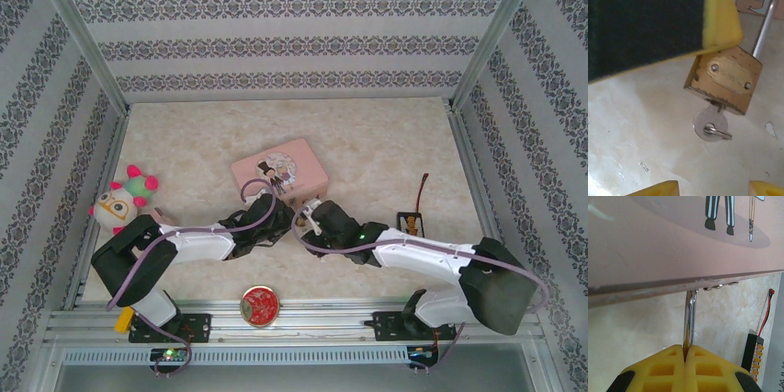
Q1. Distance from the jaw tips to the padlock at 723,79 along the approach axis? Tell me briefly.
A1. The padlock at 723,79: 24 mm.

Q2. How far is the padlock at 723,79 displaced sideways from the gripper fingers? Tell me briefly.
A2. 4 mm right or so.

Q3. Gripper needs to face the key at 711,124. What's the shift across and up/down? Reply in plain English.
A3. 1 mm left and 20 mm up in the end effector's frame.

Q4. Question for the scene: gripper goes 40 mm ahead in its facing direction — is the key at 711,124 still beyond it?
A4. no

